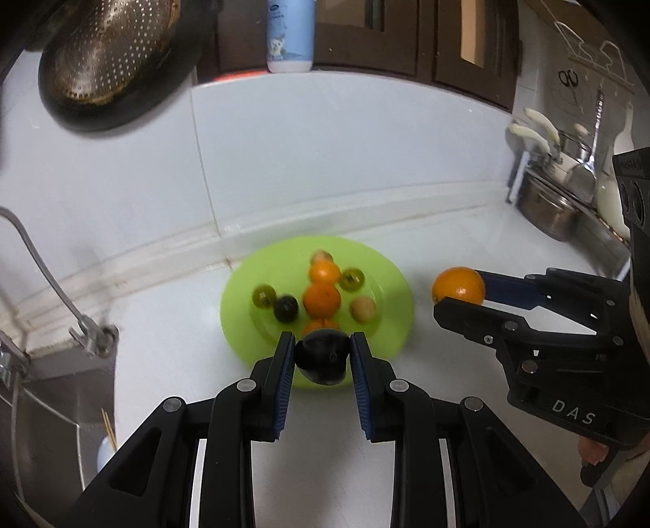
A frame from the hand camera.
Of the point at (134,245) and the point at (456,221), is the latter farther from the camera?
Yep
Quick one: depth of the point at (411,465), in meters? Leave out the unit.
0.047
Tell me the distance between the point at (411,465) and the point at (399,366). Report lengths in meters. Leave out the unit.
0.203
